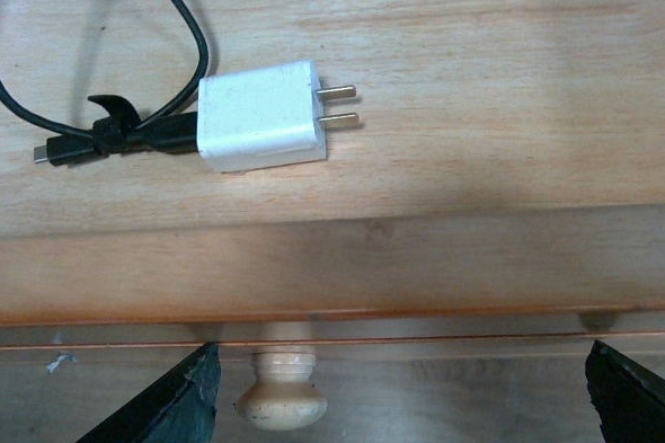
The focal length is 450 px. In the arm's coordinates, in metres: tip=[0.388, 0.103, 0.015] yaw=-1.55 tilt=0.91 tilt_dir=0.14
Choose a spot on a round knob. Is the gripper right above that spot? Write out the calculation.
Round knob: pixel (282, 392)
Spot straight below the gripper: (392, 350)
Error right in the image ≈ -0.024 m
Error up in the image ≈ -0.008 m
Image right, in the arm's axes = (cos(yaw), sin(yaw)) = (cos(-1.55), sin(-1.55)) = (0.021, -1.000)
Image up, in the arm's axes = (-sin(yaw), cos(yaw)) = (1.000, 0.021)
Move = error right * image right + error up * image up = -0.024 * (0.021, -1.000) + (-0.008) * (1.000, 0.021) = (-0.009, 0.024) m
New position = tip + move = (0.388, 0.103) + (-0.009, 0.024) = (0.379, 0.127) m
Distance to move = sqrt((-0.009)^2 + 0.024^2) = 0.026 m
Lined up (within 0.02 m)? 0.026 >= 0.02, so no
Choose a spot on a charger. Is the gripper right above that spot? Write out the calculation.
Charger: pixel (259, 117)
Spot straight below the gripper: (392, 350)
Error right in the image ≈ -0.042 m
Error up in the image ≈ 0.077 m
Image right, in the arm's axes = (cos(yaw), sin(yaw)) = (cos(-1.55), sin(-1.55)) = (0.021, -1.000)
Image up, in the arm's axes = (-sin(yaw), cos(yaw)) = (1.000, 0.021)
Move = error right * image right + error up * image up = -0.042 * (0.021, -1.000) + 0.077 * (1.000, 0.021) = (0.076, 0.044) m
New position = tip + move = (0.388, 0.103) + (0.076, 0.044) = (0.464, 0.147) m
Distance to move = sqrt(0.076^2 + 0.044^2) = 0.088 m
Lined up (within 0.02 m)? 0.088 >= 0.02, so no
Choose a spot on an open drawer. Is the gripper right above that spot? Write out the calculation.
Open drawer: pixel (503, 64)
Spot straight below the gripper: (392, 350)
Error right in the image ≈ 0.041 m
Error up in the image ≈ 0.115 m
Image right, in the arm's axes = (cos(yaw), sin(yaw)) = (cos(-1.55), sin(-1.55)) = (0.021, -1.000)
Image up, in the arm's axes = (-sin(yaw), cos(yaw)) = (1.000, 0.021)
Move = error right * image right + error up * image up = 0.041 * (0.021, -1.000) + 0.115 * (1.000, 0.021) = (0.116, -0.039) m
New position = tip + move = (0.388, 0.103) + (0.116, -0.039) = (0.504, 0.064) m
Distance to move = sqrt(0.116^2 + (-0.039)^2) = 0.122 m
Lined up (within 0.02 m)? 0.122 >= 0.02, so no
